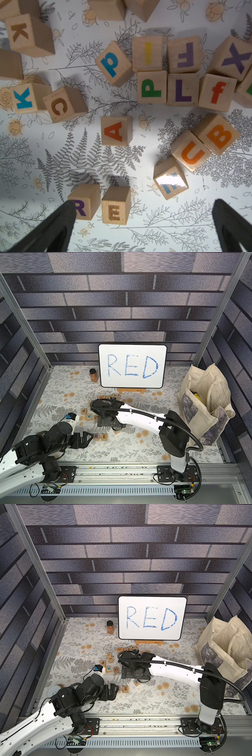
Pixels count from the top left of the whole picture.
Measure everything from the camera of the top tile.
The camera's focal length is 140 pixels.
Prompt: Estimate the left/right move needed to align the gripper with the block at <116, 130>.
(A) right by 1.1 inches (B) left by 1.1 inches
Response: B

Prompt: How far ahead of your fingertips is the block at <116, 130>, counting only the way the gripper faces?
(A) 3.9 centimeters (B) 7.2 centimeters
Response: B

